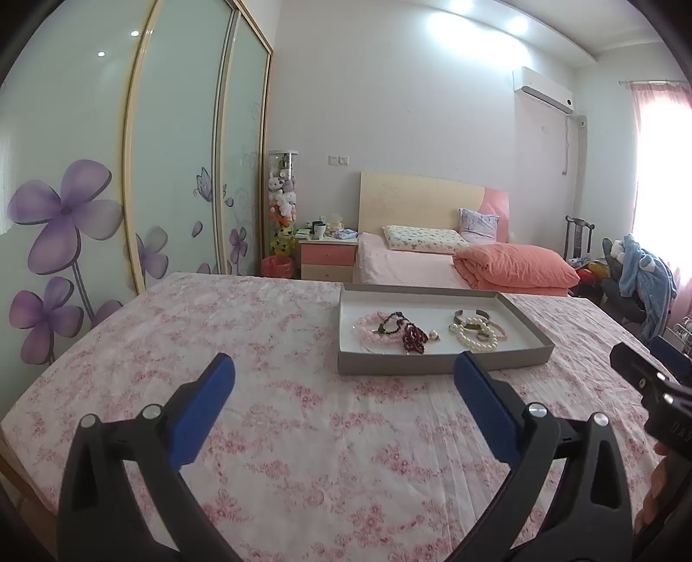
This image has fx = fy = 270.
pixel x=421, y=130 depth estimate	2.03 meters
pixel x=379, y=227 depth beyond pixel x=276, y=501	2.13 meters
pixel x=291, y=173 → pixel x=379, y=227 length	0.88 meters
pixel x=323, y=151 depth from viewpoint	2.12 meters
